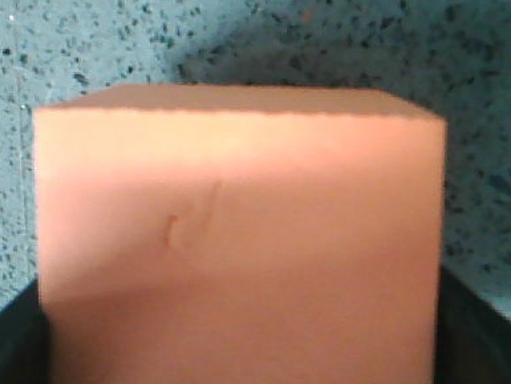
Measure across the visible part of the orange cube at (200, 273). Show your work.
Physical size ≈ 5.8 cm
Opposite edges: (39, 273), (438, 273)
Size in pixels = 438 - 39 = 399 px
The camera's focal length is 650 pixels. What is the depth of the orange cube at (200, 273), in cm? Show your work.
Distance from the camera = focal length * physical size / size in pixels = 650 * 5.8 / 399 = 9.4 cm
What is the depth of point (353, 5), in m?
0.147
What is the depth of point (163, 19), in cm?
16.1
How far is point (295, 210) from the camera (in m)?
0.094
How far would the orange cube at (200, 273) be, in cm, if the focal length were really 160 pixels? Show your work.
Distance from the camera = focal length * physical size / size in pixels = 160 * 5.8 / 399 = 2.3 cm
